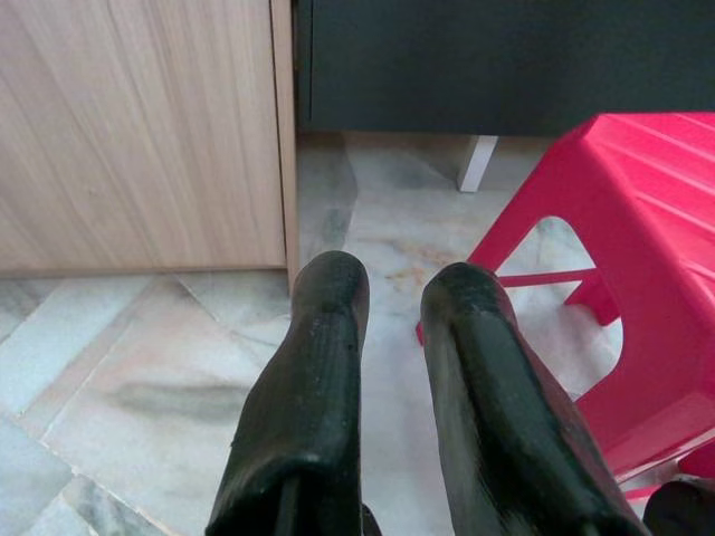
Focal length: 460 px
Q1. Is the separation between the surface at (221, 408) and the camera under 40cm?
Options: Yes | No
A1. No

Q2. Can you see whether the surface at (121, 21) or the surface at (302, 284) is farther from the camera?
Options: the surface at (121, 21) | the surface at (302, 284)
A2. the surface at (121, 21)

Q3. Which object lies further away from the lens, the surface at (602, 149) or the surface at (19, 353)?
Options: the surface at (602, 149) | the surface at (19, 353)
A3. the surface at (19, 353)

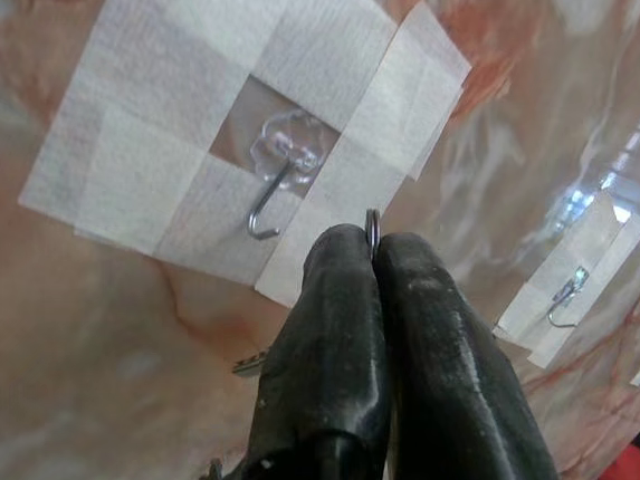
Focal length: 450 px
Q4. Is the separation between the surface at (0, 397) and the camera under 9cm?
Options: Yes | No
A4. No

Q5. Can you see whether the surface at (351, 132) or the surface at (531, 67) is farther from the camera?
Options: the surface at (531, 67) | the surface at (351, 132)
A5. the surface at (531, 67)

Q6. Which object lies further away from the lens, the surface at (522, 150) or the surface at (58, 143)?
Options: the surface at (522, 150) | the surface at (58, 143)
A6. the surface at (522, 150)

